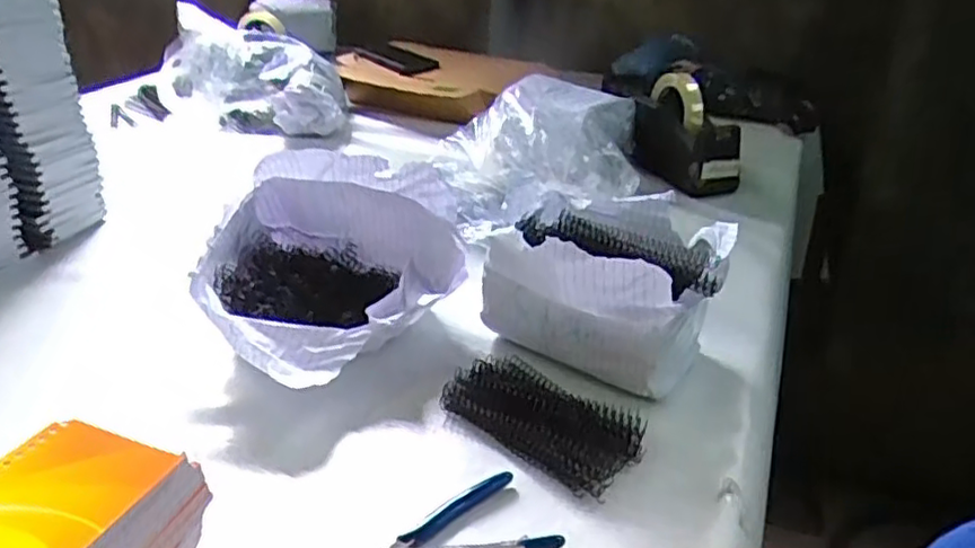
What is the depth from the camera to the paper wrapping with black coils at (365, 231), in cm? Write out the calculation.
Opposite edges: (220, 333), (432, 167)
Actual size parallel to the image plane ≈ 25.0 cm
Size in the image = √((432 − 220)² + (333 − 167)²) = 269 px
Focal length ≈ 730 px
Depth = focal length × actual size / size in the image = 730 × 25.0 / 269 = 67.8 cm
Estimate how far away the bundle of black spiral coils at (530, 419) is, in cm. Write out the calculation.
Opposite edges: (459, 369), (620, 472)
Actual size parallel to the image plane ≈ 14.8 cm
Size in the image = √((620 − 459)² + (472 − 369)²) = 191 px
Depth = focal length × actual size / size in the image = 730 × 14.8 / 191 = 56.6 cm
